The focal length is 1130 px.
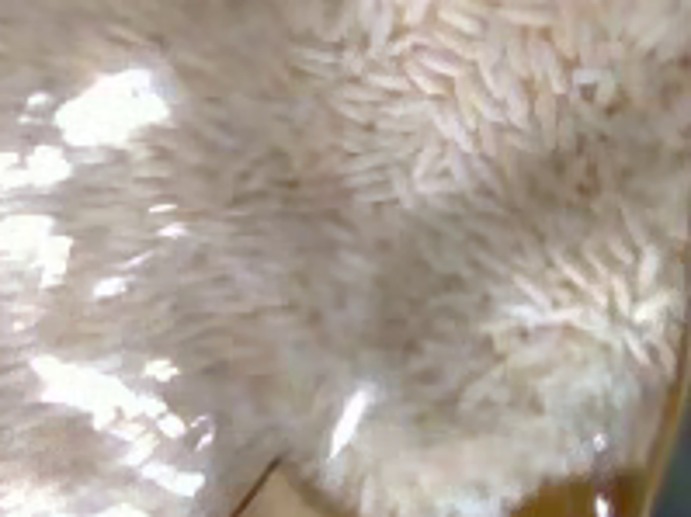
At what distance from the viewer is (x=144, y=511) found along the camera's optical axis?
144 mm

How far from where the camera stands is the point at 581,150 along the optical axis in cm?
11.6

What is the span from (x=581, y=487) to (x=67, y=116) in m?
0.07

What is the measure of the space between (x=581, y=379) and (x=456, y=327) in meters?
0.01

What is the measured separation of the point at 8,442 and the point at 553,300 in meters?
0.07

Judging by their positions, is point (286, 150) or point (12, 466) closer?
point (286, 150)

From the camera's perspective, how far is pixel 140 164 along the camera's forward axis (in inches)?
5.26

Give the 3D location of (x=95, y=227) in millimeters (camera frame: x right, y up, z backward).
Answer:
(-30, 4, -138)

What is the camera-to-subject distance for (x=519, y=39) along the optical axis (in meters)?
0.12

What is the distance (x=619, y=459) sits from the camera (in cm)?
12.4

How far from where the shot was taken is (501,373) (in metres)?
0.12

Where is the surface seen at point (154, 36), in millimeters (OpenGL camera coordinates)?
(-22, 26, -129)

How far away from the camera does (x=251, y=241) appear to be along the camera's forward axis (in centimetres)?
13.1

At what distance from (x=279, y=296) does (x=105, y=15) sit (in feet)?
0.12

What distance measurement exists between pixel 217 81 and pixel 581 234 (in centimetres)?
4.4

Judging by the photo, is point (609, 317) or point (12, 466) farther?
point (12, 466)

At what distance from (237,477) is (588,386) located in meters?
0.04

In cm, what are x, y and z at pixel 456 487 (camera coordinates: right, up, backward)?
(1.3, -2.6, -12.9)

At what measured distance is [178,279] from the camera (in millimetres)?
136

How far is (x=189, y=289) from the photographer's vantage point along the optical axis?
0.444 feet
